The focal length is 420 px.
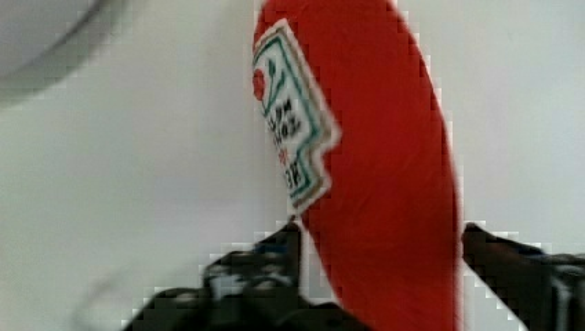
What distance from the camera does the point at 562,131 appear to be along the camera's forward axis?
0.211m

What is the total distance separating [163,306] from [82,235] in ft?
0.428

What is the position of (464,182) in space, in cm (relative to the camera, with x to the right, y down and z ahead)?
(8.1, 1.1, 20.9)

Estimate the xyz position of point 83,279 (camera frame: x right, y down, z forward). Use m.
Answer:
(-0.102, 0.056, 0.202)

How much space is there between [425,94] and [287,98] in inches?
2.10

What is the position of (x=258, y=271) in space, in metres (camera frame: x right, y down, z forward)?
(-0.011, 0.030, 0.115)

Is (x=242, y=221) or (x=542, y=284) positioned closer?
(x=542, y=284)

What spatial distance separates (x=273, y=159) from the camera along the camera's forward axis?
0.206m

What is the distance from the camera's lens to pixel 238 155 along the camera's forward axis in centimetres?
20.5

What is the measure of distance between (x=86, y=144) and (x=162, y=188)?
42 millimetres

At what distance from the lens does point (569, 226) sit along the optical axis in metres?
0.206

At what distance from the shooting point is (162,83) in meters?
0.204

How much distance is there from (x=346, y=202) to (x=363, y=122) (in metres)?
0.031

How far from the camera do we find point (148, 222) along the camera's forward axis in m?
0.203

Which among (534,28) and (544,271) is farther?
(534,28)

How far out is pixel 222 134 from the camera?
205 millimetres

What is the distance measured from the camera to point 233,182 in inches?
8.02

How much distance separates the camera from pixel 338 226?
16.4cm

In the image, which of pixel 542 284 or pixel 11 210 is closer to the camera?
pixel 542 284

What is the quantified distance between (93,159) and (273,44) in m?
0.104

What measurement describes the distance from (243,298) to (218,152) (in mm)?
114
